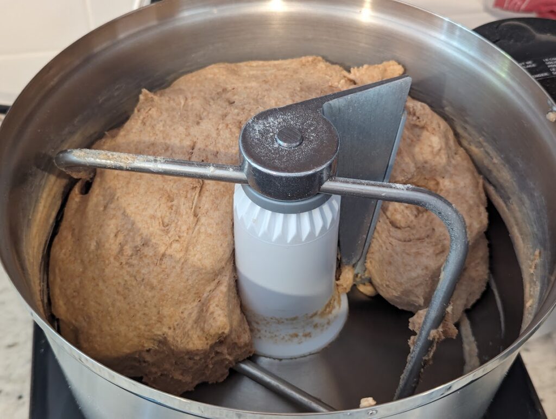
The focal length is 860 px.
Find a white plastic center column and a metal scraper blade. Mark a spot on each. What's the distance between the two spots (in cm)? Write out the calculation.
White plastic center column: pixel (288, 276), depth ≈ 45.4 cm
Metal scraper blade: pixel (366, 156), depth ≈ 47.7 cm
Offset across the image ≈ 7.8 cm
Depth offset = 47.7 - 45.4 = 2.3 cm
Straight-line distance = √(offset across the image² + depth offset²) = √(7.8² + 2.3²) = 8.1 cm
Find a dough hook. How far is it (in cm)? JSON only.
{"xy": [310, 170], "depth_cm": 39.0}
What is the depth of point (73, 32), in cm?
62.4
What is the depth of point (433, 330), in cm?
42.6
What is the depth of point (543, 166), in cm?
47.6
